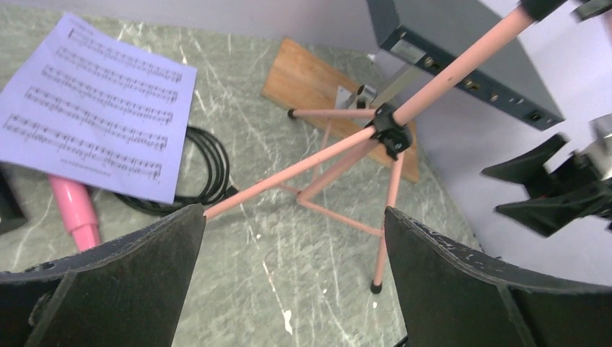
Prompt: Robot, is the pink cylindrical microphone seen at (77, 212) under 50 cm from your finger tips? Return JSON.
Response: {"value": true}

